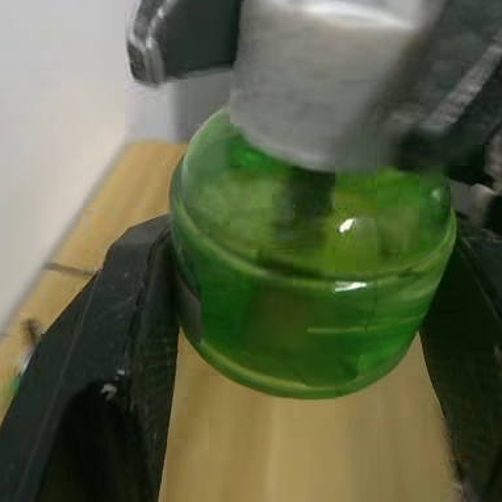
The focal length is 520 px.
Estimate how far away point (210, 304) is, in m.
0.07
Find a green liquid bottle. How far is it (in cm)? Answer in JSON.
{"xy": [310, 271], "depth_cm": 6.1}
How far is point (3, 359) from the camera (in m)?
0.34
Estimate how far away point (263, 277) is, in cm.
6.2
